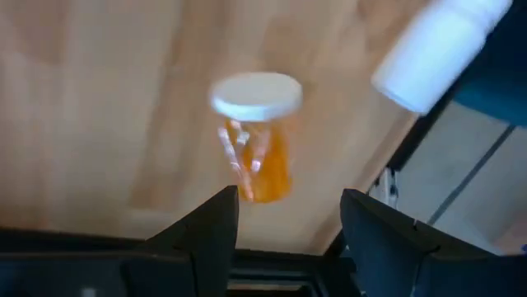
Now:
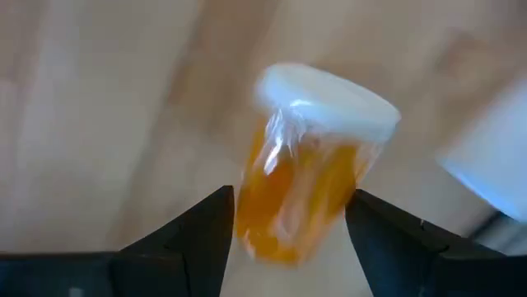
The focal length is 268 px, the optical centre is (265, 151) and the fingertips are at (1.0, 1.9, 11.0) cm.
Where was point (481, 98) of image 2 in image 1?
[393, 33]
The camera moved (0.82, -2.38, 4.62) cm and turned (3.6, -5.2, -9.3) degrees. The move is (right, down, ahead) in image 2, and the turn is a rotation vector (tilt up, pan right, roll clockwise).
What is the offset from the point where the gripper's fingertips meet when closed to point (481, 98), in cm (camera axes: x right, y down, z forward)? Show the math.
Match in image 1: (393, 33)
Lens distortion: small
Corrected for the turn = (393, 33) rotated by (-3.6, 5.2, 9.3) degrees = (438, 72)
Parallax in x = 438 − 481 = -43 px
Pixels from centre = 438 − 265 = 173 px
Depth = (focal length × move right − pixels from centre × move ahead) / parallax = (268 × 0.82 − 173 × 4.62) / (-43) = (219.76 − 799.26) / (-43) = -579.5 / (-43) = 13.5 cm
Right of the camera = (x − centre x) × depth / focal length = (481 − 265) × 13.5 / 268 = 10.9 cm
Down from the camera = (y − centre y) × depth / focal length = (98 − 151) × 13.5 / 268 = -2.7 cm
Offset = (right, down, depth) − fingertips = (10.9, -2.7, 13.5) − (1.0, 1.9, 11.0) = (9.9, -4.6, 2.5) cm
If I closed now, would that point be between the fingertips? no
